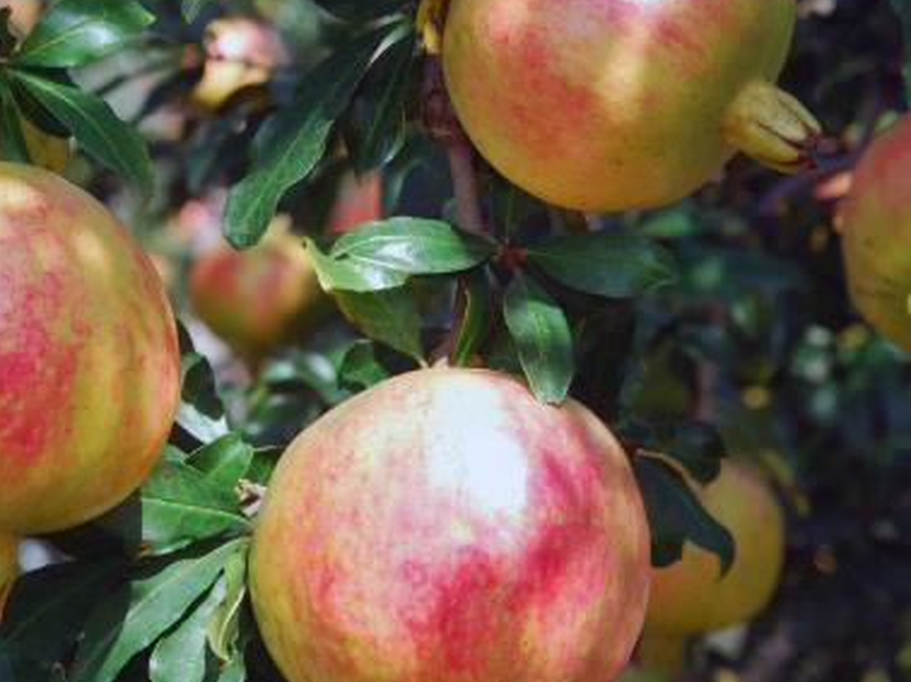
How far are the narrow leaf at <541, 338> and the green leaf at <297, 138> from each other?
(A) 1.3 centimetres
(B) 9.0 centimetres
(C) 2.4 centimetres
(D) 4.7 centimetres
B
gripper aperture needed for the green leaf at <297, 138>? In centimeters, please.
1.6 centimetres.
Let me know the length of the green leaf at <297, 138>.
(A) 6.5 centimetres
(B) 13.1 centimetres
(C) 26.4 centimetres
A
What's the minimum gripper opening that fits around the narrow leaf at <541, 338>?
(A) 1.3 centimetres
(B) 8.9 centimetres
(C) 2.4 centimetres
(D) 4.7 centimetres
A
